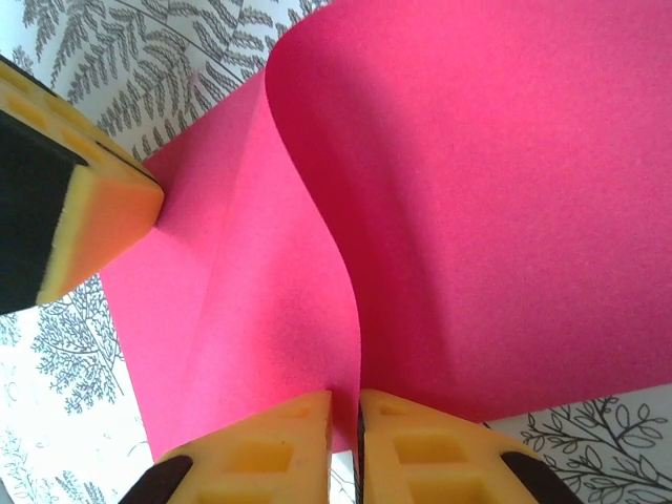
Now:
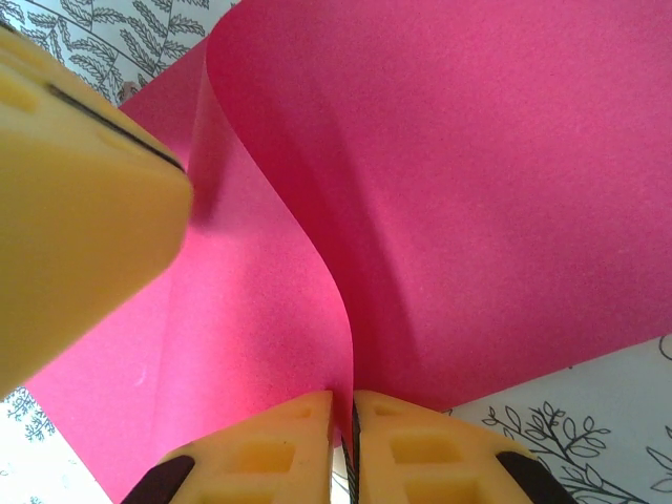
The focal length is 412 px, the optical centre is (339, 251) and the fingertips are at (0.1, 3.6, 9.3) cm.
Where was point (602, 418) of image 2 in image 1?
[657, 407]
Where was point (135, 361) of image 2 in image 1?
[179, 330]
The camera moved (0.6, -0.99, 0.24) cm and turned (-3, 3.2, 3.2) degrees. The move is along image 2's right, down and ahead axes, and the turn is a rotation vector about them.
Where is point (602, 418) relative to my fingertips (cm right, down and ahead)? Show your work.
Same point in image 1: (657, 407)
Lens distortion: small
With the camera's turn undone = (657, 407) rotated by (3, -3.2, -3.2) degrees = (624, 361)
Disparity in y = 361 - 418 = -57 px
Pixels from centre = 361 - 251 = 110 px
Depth = (focal length · move down - pixels from centre · move ahead) / disparity = (412 · (-0.99) - 110 · 0.24) / (-57) = (-407.88 - 26.4) / (-57) = -434.28 / (-57) = 7.6 cm
Right of the camera = (x - centre x) · depth / focal length = (602 - 339) · 7.6 / 412 = 4.9 cm
Down from the camera = (y - centre y) · depth / focal length = (418 - 251) · 7.6 / 412 = 3.1 cm
From the fingertips = (right, down, depth) - fingertips = (4.9, 3.1, 7.6) - (0.1, 3.6, 9.3) = (4.8, -0.5, -1.7) cm
Is that point where the fingertips would close? maybe
